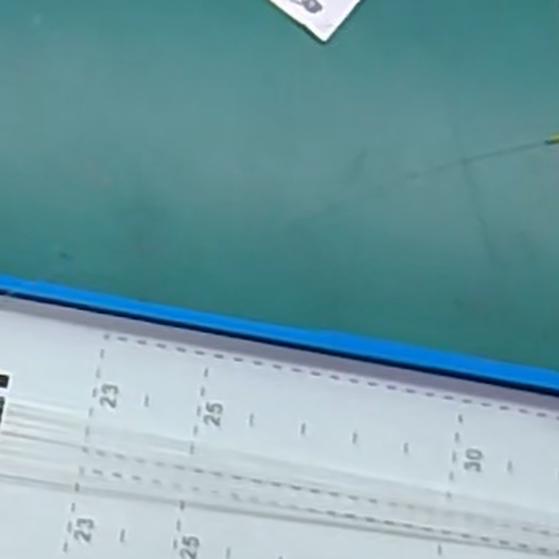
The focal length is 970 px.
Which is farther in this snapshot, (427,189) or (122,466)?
(427,189)

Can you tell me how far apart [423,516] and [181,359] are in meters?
0.055

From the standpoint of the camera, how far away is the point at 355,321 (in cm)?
19.9

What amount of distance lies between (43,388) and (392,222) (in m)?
0.080

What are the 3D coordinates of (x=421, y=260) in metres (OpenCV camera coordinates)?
(0.030, -0.004, 0.204)

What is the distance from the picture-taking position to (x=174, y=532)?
17.7 centimetres

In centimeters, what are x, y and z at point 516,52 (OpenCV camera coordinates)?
(5.1, -4.9, 21.7)

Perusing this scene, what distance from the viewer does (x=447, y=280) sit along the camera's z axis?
204mm

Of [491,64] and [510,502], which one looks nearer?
[510,502]

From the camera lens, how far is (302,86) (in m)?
0.211

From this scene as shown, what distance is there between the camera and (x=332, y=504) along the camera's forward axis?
18.1cm

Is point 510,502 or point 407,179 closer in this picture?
point 510,502

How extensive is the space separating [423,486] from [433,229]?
0.055m

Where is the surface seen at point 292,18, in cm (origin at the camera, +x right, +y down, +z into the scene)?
(0.3, -5.5, 21.3)

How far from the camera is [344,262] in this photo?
20.3cm

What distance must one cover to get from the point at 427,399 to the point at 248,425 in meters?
0.035

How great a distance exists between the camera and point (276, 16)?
0.701ft

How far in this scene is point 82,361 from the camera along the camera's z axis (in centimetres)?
18.1

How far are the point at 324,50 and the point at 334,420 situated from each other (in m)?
0.081

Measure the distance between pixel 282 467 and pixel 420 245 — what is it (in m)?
0.057

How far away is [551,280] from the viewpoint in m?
0.207
